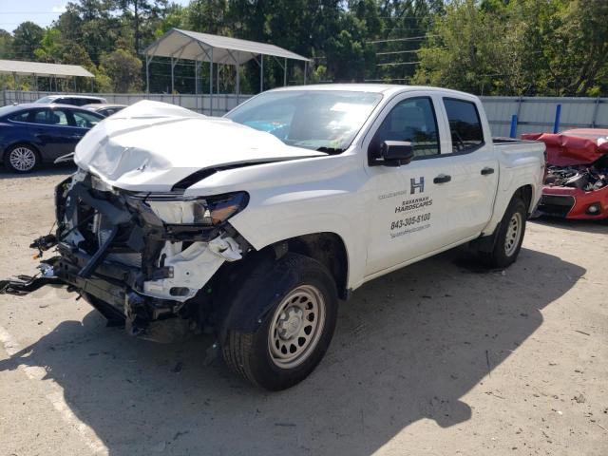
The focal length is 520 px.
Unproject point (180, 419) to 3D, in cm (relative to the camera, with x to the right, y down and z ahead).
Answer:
(-74, 115, 311)

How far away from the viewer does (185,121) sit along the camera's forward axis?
12.7 feet

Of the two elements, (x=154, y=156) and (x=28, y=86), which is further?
(x=28, y=86)

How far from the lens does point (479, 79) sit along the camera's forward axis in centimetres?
2959

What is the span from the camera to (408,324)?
4.57 meters

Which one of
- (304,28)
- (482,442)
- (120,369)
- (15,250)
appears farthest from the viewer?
(304,28)

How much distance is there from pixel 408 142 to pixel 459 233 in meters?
1.37

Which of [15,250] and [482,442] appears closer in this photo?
[482,442]

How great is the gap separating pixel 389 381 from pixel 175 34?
25059mm

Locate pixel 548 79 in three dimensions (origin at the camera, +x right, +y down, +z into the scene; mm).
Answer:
(12921, -7853, 27203)

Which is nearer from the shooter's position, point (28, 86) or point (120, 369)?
point (120, 369)

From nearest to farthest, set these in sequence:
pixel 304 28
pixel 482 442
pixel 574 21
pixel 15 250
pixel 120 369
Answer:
1. pixel 482 442
2. pixel 120 369
3. pixel 15 250
4. pixel 574 21
5. pixel 304 28

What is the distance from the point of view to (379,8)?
191 ft

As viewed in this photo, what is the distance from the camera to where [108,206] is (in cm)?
325

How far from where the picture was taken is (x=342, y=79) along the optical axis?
50.9 m

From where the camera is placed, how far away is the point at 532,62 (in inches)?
1052

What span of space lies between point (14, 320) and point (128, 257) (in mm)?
1711

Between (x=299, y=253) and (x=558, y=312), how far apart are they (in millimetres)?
2882

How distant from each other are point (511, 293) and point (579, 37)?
23665mm

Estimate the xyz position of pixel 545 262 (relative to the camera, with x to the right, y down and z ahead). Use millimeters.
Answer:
(3081, 442, 6562)

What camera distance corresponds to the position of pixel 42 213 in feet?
25.8

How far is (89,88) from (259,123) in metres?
51.3

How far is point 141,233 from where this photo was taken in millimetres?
2961
